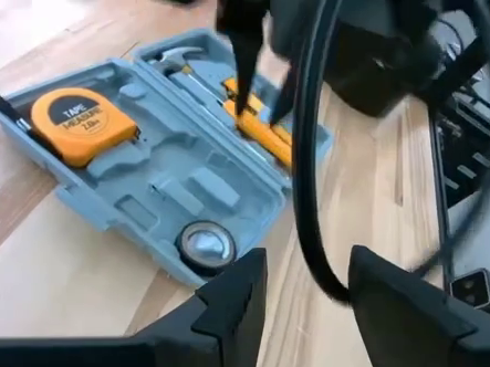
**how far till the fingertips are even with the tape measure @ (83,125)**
17.1 cm

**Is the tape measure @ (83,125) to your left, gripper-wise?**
yes

